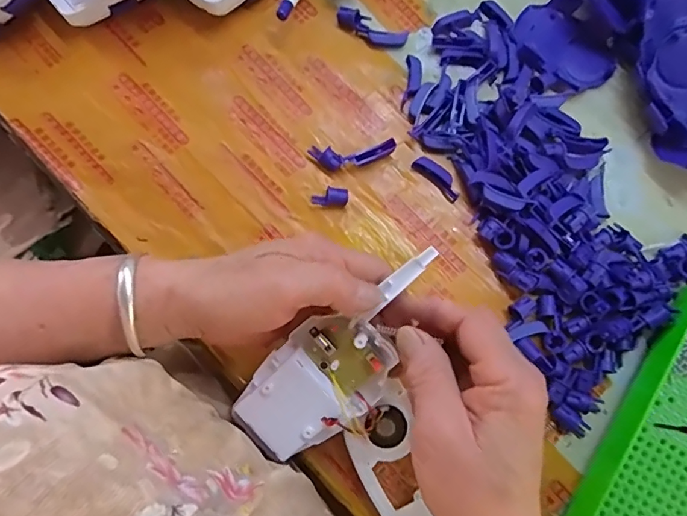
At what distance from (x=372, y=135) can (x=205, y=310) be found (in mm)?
199

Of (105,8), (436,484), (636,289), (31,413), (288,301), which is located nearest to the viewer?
(31,413)

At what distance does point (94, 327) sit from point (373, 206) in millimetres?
207

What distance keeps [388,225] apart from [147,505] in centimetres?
24.0

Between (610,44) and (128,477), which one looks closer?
(128,477)

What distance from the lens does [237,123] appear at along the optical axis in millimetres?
377

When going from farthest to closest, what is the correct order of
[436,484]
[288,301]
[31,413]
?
[288,301], [436,484], [31,413]

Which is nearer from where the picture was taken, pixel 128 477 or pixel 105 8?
pixel 128 477

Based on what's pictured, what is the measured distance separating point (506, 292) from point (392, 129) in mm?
153

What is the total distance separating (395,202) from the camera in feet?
1.222

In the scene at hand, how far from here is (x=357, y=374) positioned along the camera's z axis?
29.5cm

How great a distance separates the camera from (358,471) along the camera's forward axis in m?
0.329

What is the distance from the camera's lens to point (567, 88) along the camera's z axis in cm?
38.3

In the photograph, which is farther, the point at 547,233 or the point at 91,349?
the point at 547,233

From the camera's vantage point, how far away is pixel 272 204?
1.207ft

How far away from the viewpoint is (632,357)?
1.143 feet

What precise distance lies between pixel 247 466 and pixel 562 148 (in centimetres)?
31.5

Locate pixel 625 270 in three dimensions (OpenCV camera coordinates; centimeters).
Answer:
(20.3, 0.9, 34.7)

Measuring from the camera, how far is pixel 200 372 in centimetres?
33.4

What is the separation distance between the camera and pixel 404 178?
1.233ft

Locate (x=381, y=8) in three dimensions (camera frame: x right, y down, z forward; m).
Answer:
(0.032, -0.208, 0.403)

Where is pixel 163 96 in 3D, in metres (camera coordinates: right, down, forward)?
(-0.144, -0.129, 0.387)

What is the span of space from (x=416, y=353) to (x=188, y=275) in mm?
130
